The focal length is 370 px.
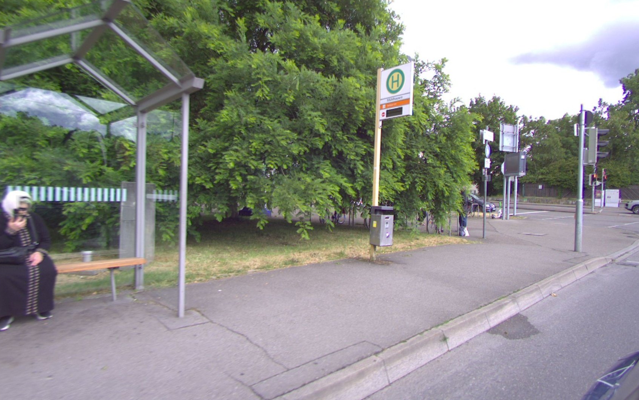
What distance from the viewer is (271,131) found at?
745cm

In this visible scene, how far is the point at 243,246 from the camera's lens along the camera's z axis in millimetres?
8106

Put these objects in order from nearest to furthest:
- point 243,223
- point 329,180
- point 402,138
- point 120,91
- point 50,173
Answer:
point 120,91
point 50,173
point 329,180
point 402,138
point 243,223

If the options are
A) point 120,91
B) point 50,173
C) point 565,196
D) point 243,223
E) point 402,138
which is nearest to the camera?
point 120,91

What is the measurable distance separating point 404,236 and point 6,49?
29.4ft

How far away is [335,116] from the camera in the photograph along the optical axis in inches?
316

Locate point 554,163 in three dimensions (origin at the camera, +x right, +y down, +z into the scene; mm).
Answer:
(28635, -4309, 46305)

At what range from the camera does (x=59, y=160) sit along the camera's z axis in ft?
22.1

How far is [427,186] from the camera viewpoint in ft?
33.6

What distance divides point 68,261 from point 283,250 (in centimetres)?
377

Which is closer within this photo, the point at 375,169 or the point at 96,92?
the point at 96,92

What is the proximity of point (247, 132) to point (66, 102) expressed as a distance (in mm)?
3919

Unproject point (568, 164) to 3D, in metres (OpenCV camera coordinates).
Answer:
(29.72, -4.11, 45.39)

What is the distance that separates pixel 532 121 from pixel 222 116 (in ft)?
170

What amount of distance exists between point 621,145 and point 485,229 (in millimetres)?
39573

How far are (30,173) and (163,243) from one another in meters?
2.92

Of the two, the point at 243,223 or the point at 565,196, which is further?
the point at 565,196

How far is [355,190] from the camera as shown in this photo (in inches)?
341

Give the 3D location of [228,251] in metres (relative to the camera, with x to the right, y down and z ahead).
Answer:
(-1.84, 1.00, 7.49)

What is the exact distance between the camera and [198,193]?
7.72 meters

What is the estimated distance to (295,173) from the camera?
765 cm

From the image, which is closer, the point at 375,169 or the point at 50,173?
the point at 50,173

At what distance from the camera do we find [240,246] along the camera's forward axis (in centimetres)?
817
